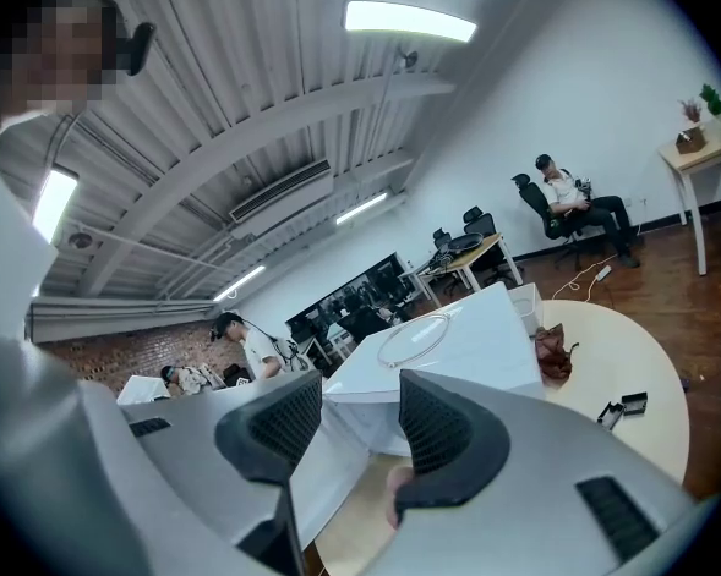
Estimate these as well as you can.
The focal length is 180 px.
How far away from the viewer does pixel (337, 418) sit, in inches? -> 15.9
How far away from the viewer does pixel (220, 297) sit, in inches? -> 124.0
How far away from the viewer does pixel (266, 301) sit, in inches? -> 167.9
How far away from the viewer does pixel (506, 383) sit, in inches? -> 6.1
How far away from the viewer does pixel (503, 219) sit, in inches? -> 92.5
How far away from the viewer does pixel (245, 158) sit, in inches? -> 61.5
